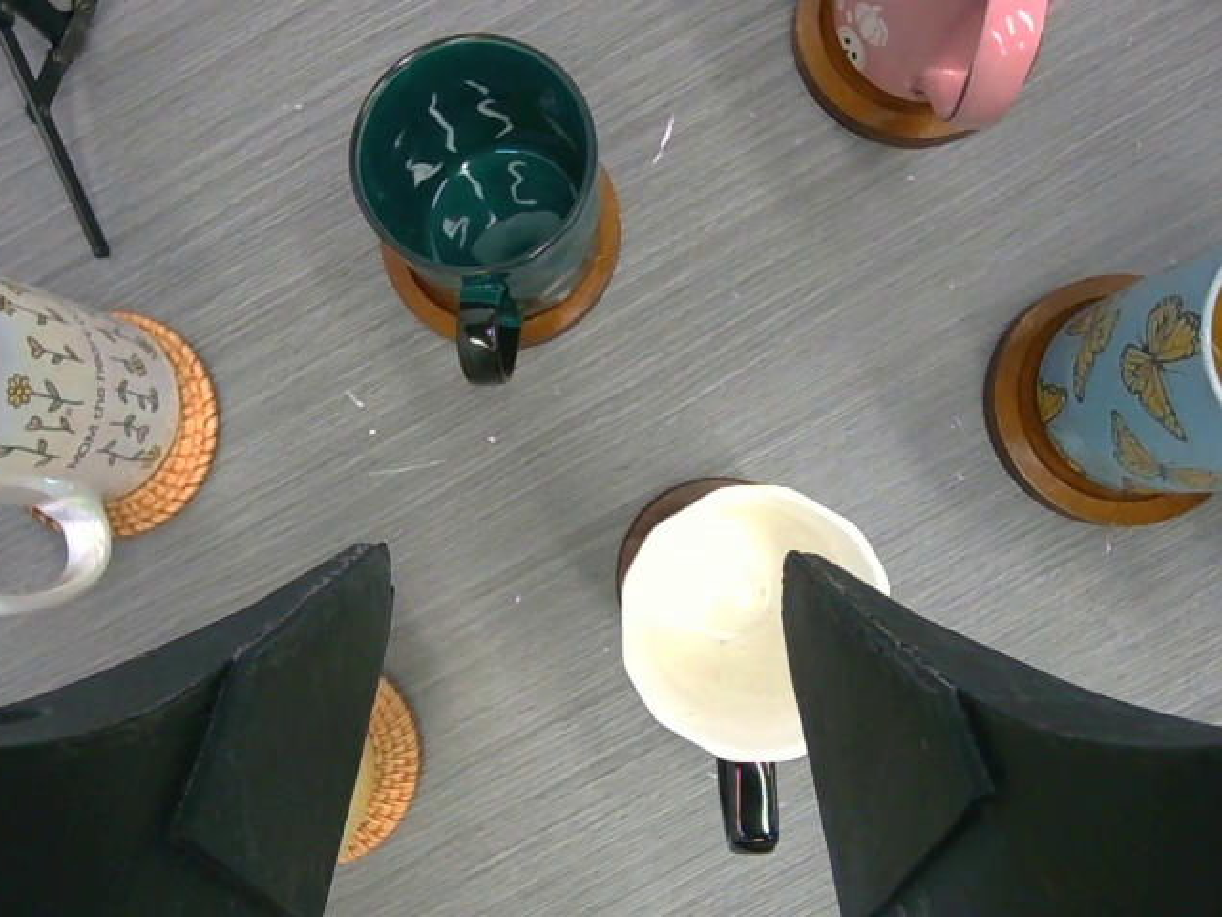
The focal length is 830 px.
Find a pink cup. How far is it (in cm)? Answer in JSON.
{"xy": [944, 52], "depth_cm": 32.0}
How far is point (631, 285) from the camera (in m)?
0.379
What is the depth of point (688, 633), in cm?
26.6
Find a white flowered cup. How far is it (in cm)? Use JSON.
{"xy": [39, 430], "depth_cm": 29.0}
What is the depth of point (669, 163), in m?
0.382
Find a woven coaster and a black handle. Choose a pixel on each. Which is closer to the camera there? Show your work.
Woven coaster: at (392, 730), depth ≈ 36.5 cm
Black handle: at (747, 778), depth ≈ 25.8 cm
Comparison: 25.8 < 36.5
Closer to the camera: black handle
